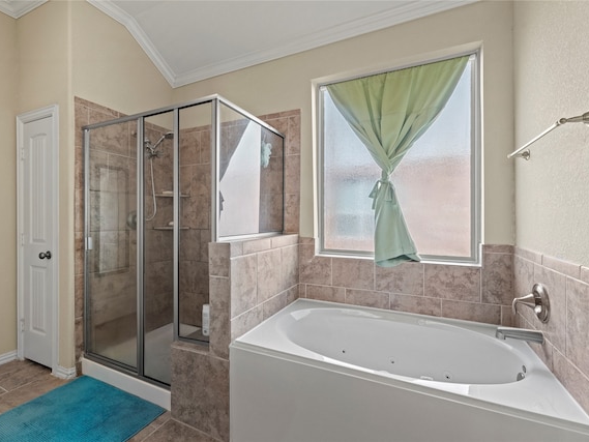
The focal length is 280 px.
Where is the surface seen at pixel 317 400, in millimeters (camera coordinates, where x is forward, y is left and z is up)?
(1263, -102, -802)

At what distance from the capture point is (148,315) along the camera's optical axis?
2.02 metres

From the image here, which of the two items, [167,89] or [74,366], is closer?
[74,366]

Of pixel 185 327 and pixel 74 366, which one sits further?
pixel 74 366

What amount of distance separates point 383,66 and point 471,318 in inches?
72.3

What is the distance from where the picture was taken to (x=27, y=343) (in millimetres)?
2333

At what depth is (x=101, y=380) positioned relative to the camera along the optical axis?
2075mm

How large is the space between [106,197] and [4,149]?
38.8 inches

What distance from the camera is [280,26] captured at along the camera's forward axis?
220 cm

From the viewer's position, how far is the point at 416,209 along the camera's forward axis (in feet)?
6.62

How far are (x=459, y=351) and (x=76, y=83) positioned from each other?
3.24 m

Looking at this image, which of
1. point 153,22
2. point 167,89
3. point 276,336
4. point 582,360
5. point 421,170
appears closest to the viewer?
point 582,360

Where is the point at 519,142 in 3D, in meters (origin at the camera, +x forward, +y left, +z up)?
(1.63, -1.30, 0.46)

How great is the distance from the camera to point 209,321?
5.28 ft

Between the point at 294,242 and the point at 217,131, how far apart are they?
3.30ft

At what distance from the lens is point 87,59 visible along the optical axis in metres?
2.21

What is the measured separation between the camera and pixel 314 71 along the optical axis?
2.25 m

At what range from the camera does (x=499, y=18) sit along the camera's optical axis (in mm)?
1723

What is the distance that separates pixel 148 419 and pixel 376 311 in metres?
1.60

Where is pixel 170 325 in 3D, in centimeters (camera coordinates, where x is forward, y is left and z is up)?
(187, 83, -69)

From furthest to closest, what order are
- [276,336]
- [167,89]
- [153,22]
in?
1. [167,89]
2. [153,22]
3. [276,336]

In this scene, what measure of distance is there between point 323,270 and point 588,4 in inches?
73.4

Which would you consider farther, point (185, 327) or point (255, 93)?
point (255, 93)
